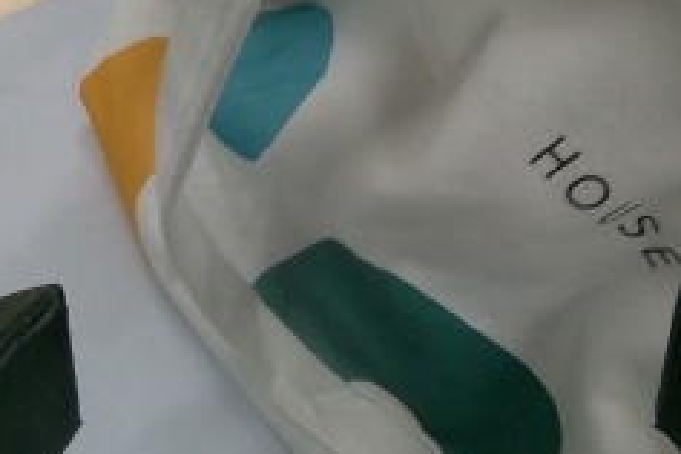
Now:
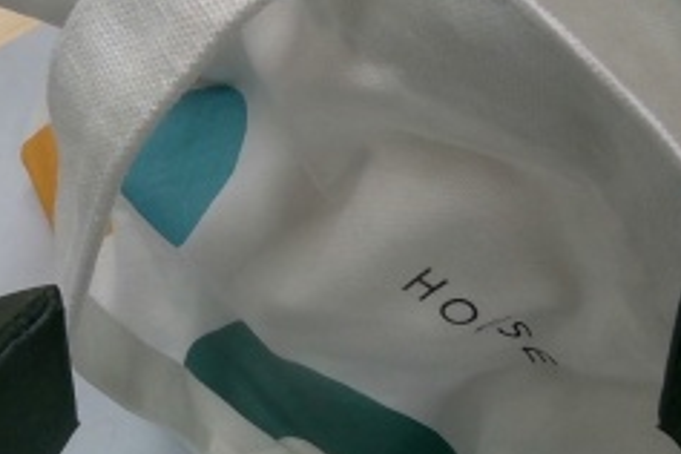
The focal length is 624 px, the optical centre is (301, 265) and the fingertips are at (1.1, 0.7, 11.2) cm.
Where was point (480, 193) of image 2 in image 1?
[635, 37]
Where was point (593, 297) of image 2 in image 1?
out of view
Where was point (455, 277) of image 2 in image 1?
[591, 146]
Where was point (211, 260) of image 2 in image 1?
[292, 169]
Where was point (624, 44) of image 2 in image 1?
out of view
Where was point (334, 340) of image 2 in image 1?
[437, 236]
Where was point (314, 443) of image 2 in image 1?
[384, 387]
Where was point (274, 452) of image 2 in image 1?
[340, 394]
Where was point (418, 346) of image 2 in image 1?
[531, 241]
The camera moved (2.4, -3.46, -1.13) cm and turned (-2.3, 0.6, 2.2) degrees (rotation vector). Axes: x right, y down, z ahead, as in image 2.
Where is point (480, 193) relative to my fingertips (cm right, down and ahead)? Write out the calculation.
In image 1: (635, 37)
Lens distortion: small
With the camera's turn undone = (635, 37) rotated by (2.3, -0.6, -2.2) degrees = (622, -3)
Shift in y = -3 - 193 = -196 px
Pixels from centre = -3 - 265 = -268 px
Depth = (focal length * move down - pixels from centre * move ahead) / shift = (624 * (-3.46) - (-268) * (-1.13)) / (-196) = (-2159.04 - 302.84) / (-196) = -2461.88 / (-196) = 12.6 cm
Right of the camera = (x - centre x) * depth / focal length = (480 - 301) * 12.6 / 624 = 3.6 cm
Down from the camera = (y - centre y) * depth / focal length = (193 - 265) * 12.6 / 624 = -1.5 cm
Offset = (right, down, depth) - fingertips = (3.6, -1.5, 12.6) - (1.1, 0.7, 11.2) = (2.5, -2.2, 1.4) cm
If I closed now, would that point be between the fingertips? no
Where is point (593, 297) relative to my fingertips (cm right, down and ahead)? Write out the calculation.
In image 1: out of view, so can't triangulate
Depth by eye ~ 12.6 cm
Right of the camera = (x - centre x) * depth / focal length = (593 - 301) * 12.6 / 624 = 5.9 cm
Down from the camera = (y - centre y) * depth / focal length = (297 - 265) * 12.6 / 624 = 0.6 cm
Offset = (right, down, depth) - fingertips = (5.9, 0.6, 12.6) - (1.1, 0.7, 11.2) = (4.8, -0.1, 1.4) cm
If I closed now, would that point be between the fingertips? maybe
